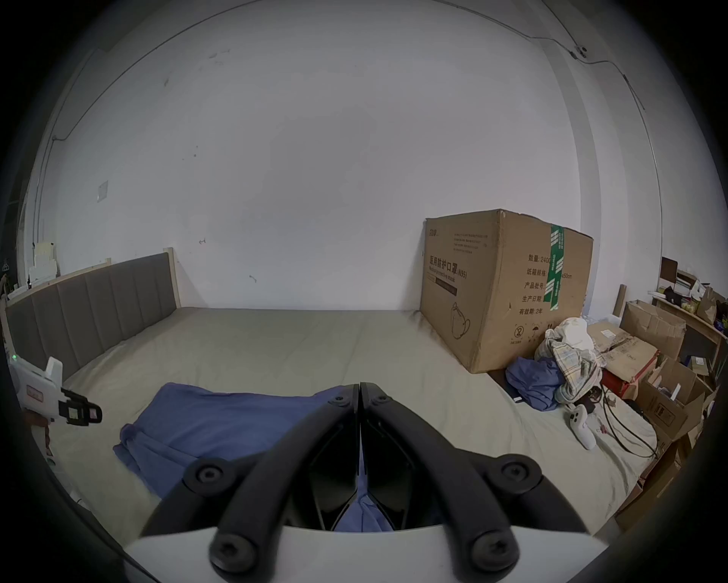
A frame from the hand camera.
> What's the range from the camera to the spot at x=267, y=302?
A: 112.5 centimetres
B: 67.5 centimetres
A: 112.5 centimetres
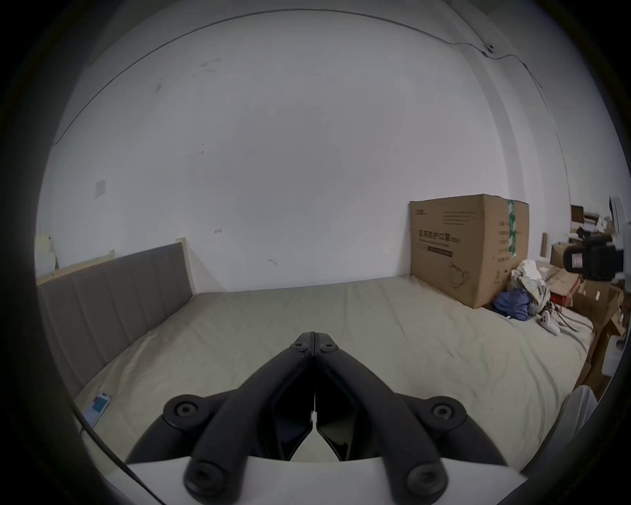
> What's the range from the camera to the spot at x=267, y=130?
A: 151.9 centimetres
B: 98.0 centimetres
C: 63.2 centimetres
B: 98.0 centimetres
